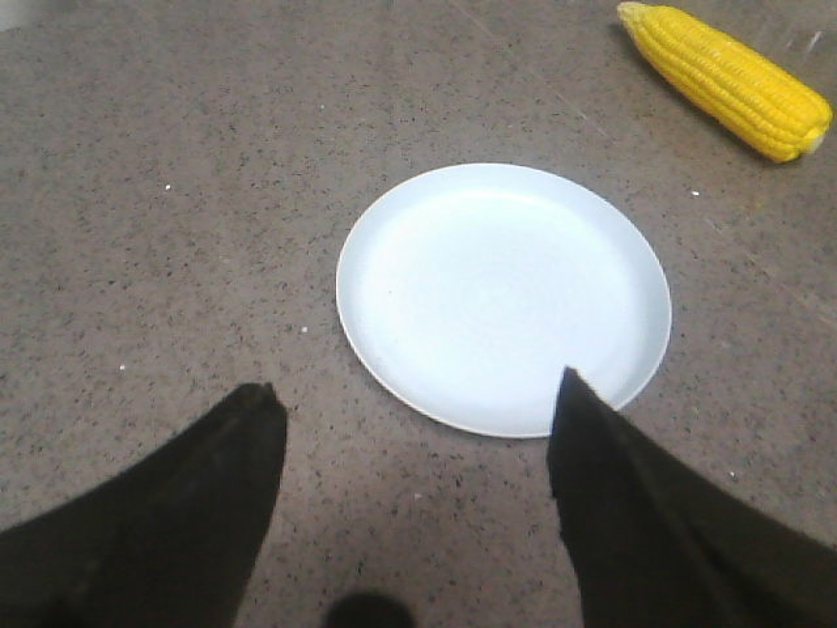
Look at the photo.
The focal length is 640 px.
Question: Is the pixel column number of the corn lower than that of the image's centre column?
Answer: No

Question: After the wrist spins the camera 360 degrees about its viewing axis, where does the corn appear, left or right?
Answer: Right

